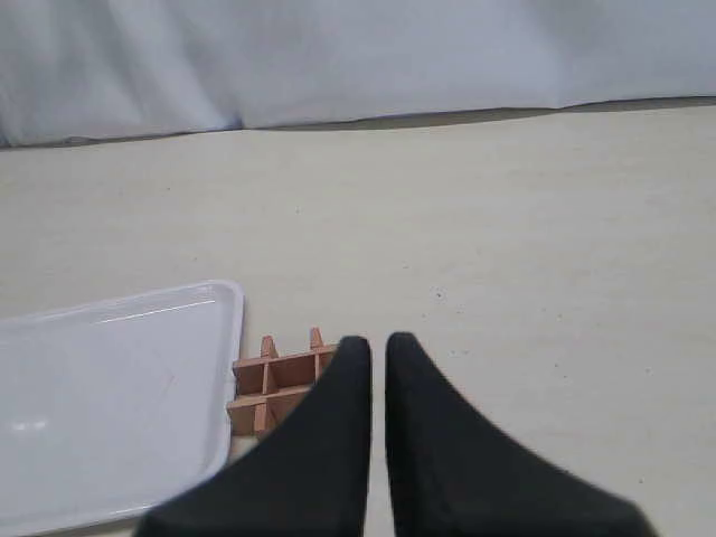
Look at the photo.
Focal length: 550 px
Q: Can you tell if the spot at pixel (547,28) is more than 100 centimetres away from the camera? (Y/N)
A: N
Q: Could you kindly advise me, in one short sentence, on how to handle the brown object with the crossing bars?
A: Please grip it gently by one of its solid bars, as the interlocking pieces might come apart.
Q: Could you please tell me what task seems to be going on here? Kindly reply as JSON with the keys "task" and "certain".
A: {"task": "possibly picking up the brown lattice-like object, perhaps to move it to or from the white tray", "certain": false}
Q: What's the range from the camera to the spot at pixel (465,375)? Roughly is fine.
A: 34 centimetres
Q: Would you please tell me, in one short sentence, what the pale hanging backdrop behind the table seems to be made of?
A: It seems to be made of fabric.
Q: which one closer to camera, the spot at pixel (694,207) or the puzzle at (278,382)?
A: the puzzle at (278,382)
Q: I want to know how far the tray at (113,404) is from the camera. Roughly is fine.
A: 36 centimetres
